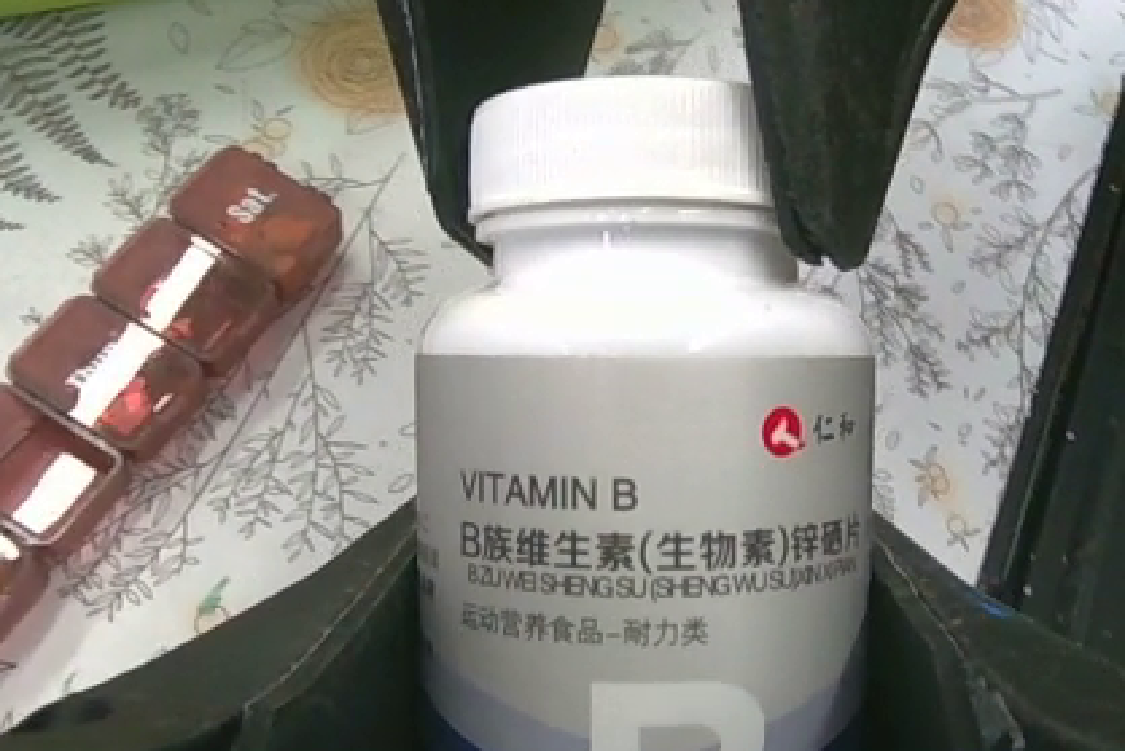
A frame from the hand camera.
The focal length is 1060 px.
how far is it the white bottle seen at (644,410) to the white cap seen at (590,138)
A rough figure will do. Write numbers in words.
one inch
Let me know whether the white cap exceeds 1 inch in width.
no
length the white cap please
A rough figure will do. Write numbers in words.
one inch
